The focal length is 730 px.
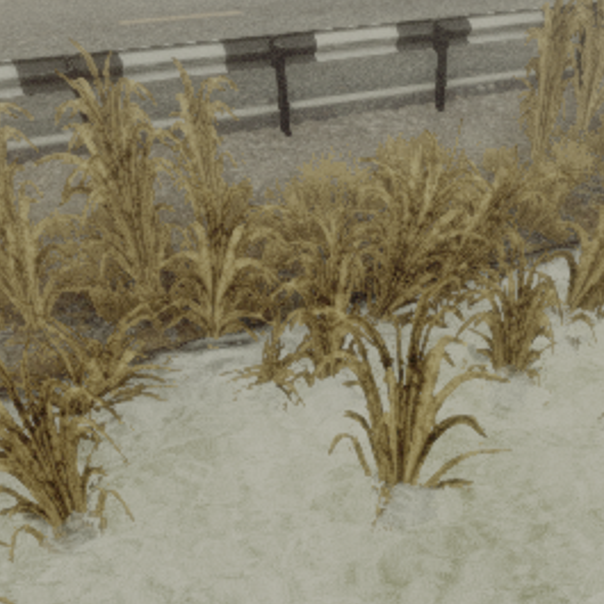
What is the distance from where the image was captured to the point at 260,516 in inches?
200

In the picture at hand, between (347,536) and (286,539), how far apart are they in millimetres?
425

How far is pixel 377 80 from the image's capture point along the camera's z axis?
9.96 meters

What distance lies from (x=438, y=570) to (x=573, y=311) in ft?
8.64

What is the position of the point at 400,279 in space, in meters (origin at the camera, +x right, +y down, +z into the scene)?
(0.76, -0.13, 5.57)

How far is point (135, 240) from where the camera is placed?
19.1 feet

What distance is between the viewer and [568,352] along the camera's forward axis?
644 cm

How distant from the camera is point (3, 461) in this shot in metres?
3.97

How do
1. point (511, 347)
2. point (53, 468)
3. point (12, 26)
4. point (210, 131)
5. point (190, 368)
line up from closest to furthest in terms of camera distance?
point (53, 468) < point (511, 347) < point (190, 368) < point (210, 131) < point (12, 26)

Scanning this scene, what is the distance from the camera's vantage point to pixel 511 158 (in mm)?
7740

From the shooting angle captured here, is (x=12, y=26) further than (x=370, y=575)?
Yes

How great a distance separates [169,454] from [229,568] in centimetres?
114

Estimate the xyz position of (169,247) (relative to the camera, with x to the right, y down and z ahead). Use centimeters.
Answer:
(-101, -36, 631)

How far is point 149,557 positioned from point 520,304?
311 cm

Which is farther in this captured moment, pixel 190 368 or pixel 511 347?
pixel 190 368

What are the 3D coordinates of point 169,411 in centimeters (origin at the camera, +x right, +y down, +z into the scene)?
(-98, 87, 571)

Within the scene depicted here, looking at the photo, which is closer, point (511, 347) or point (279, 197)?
point (511, 347)

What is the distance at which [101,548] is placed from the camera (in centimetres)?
490

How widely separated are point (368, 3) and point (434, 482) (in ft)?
33.3

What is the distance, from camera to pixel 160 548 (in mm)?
4876

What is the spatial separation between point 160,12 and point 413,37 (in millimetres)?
4729

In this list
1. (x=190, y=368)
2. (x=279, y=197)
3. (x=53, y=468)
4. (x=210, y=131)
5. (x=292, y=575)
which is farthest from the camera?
(x=279, y=197)

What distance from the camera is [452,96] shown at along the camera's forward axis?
977 centimetres
